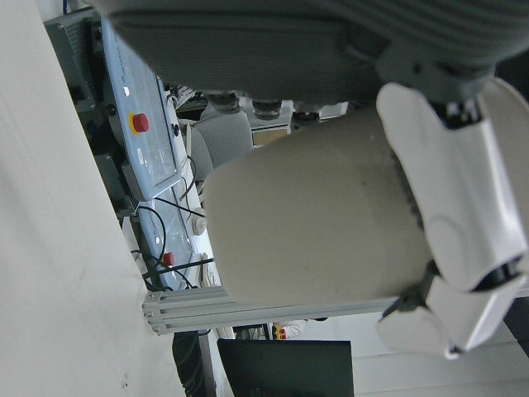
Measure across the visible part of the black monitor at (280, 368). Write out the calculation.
True size ≈ 31.8 cm
Edge pixels: (224, 368), (351, 368)
Size in the image = 351 − 224 = 127 px
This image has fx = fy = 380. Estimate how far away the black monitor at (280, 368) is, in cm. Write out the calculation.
Depth = focal length × true size ÷ size in the image = 380 × 31.8 ÷ 127 = 95.1 cm
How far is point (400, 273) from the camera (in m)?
0.107
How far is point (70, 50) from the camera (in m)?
0.514
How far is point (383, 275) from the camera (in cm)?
10.8
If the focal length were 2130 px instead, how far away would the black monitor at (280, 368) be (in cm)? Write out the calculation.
Depth = focal length × true size ÷ size in the image = 2130 × 31.8 ÷ 127 = 533.3 cm
